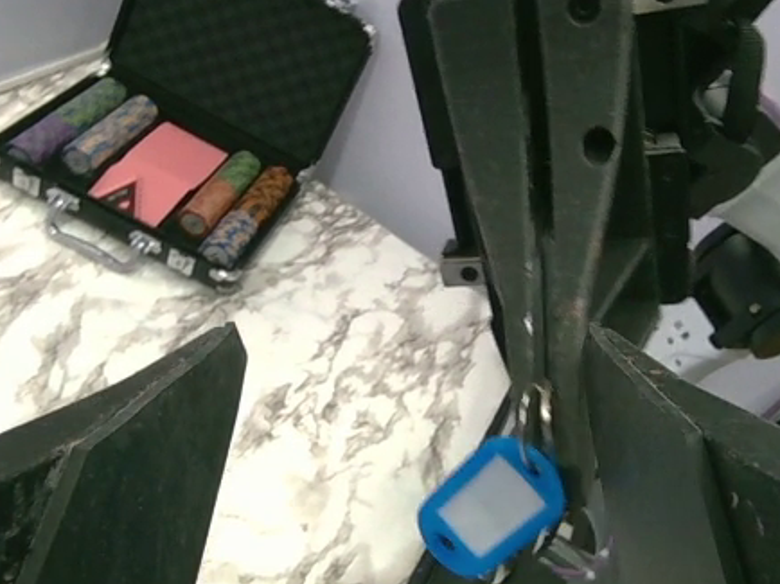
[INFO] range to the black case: 34.9 inches
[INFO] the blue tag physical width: 0.9 inches
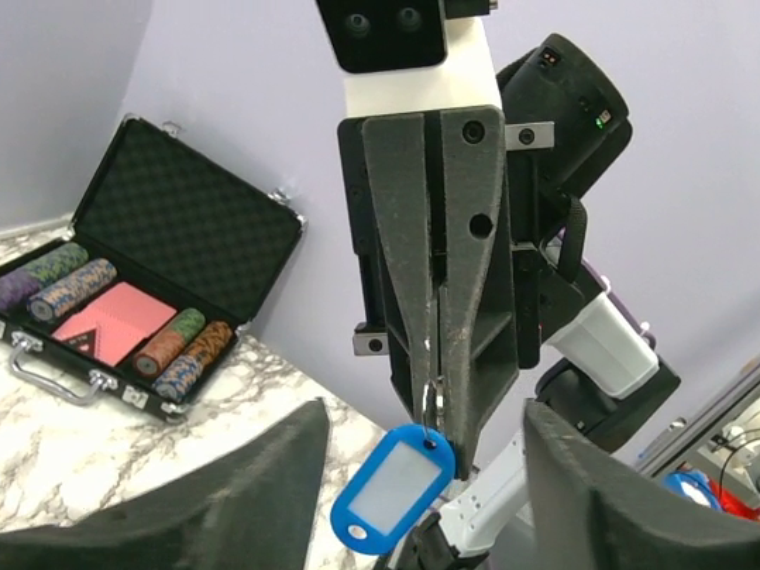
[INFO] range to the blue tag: 6.0 inches
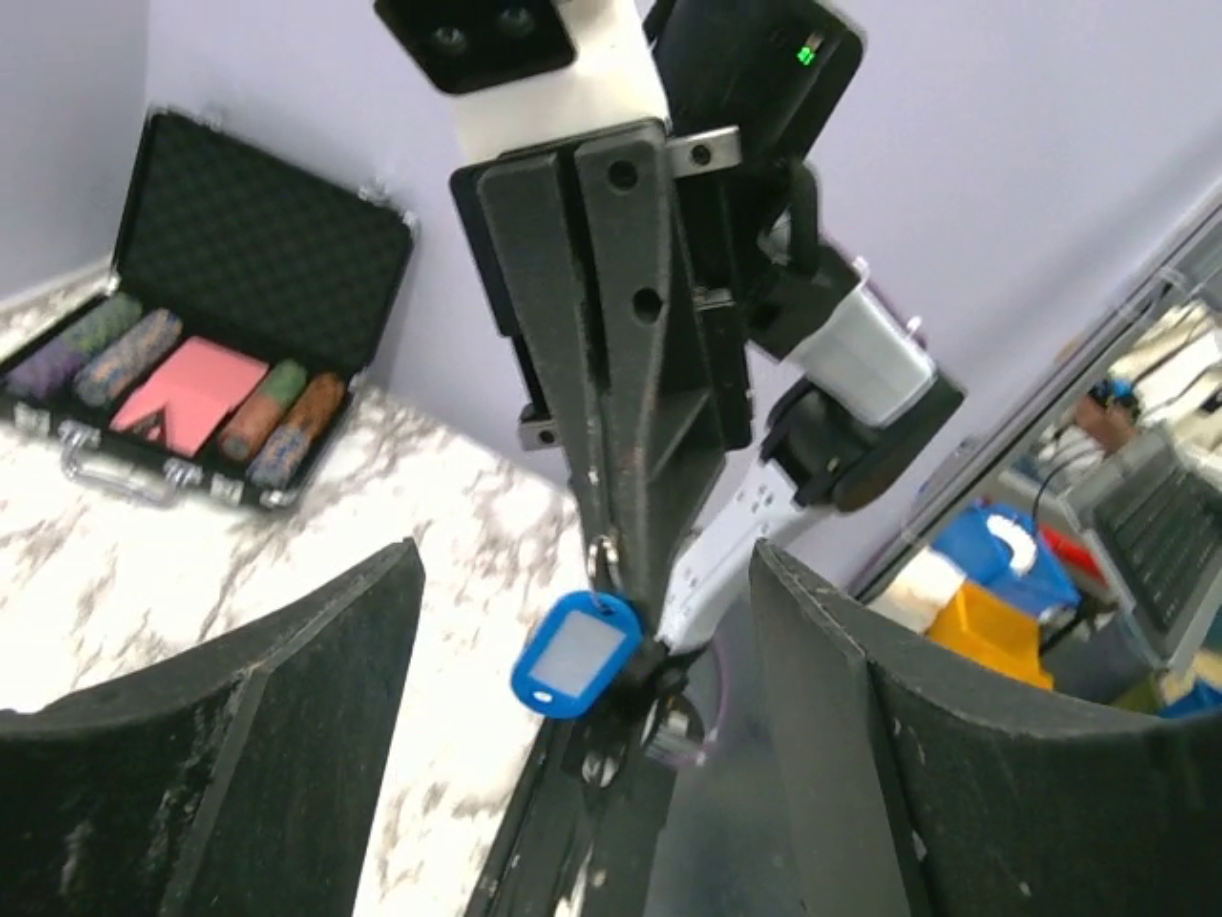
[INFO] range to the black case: 33.8 inches
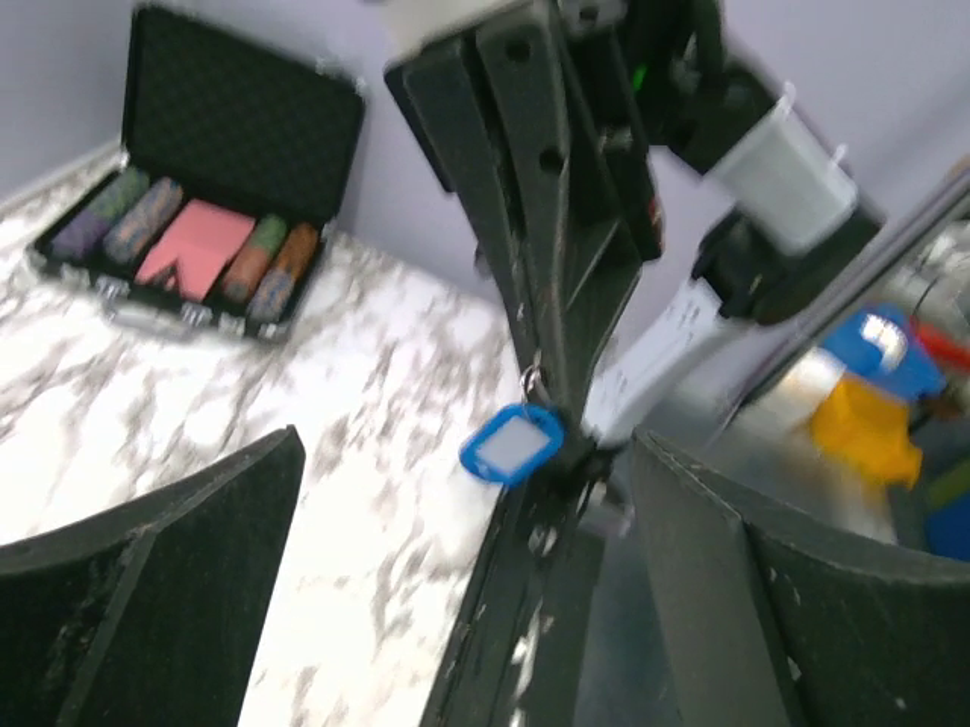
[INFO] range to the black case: 31.6 inches
